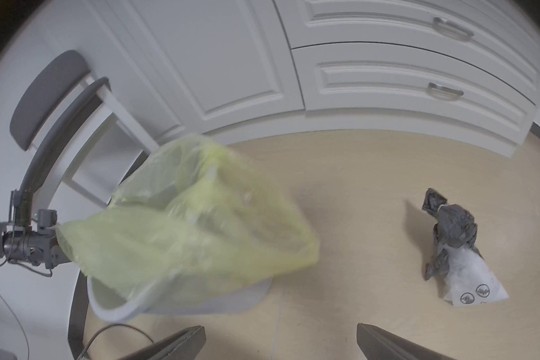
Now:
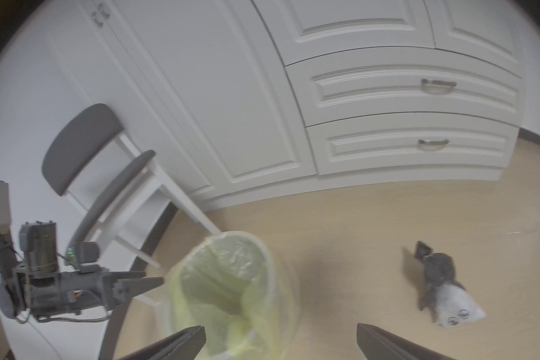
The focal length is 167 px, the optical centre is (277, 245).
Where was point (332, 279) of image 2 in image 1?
[313, 229]
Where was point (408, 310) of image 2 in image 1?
[410, 277]
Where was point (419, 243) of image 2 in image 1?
[430, 191]
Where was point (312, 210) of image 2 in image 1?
[296, 151]
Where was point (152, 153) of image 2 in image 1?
[105, 80]
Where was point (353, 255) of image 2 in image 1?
[342, 201]
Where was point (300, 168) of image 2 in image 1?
[284, 100]
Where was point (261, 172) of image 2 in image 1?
[237, 106]
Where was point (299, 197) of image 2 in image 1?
[282, 138]
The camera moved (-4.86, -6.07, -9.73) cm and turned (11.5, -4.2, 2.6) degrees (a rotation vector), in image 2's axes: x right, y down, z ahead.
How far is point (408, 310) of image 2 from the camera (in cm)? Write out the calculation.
In image 1: (410, 277)
Lens distortion: too large to triangulate
Depth by eye ≈ 31.3 cm
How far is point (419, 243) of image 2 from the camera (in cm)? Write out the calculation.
In image 1: (430, 191)
Lens distortion: too large to triangulate
Depth by eye ≈ 31.5 cm
